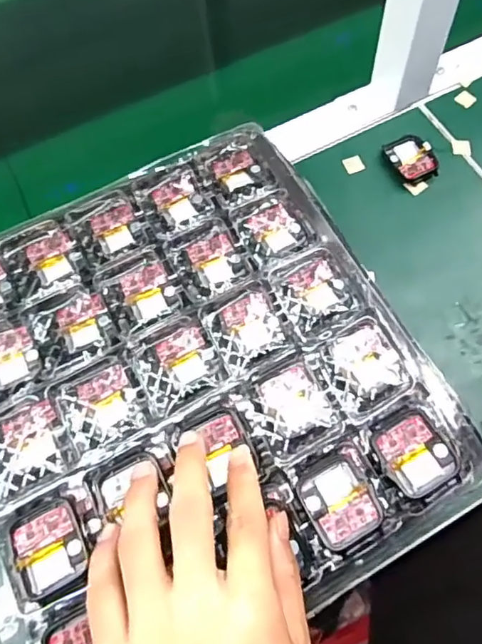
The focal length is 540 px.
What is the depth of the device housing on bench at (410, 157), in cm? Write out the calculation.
Endpoints: (401, 138), (423, 183)
True size ≈ 4.4 cm
Size in pixels = sqrt((423 - 401)^2 + (183 - 138)^2) = 50 px
Distance = focal length * true size / size in pixels = 540 * 4.4 / 50 = 47.5 cm
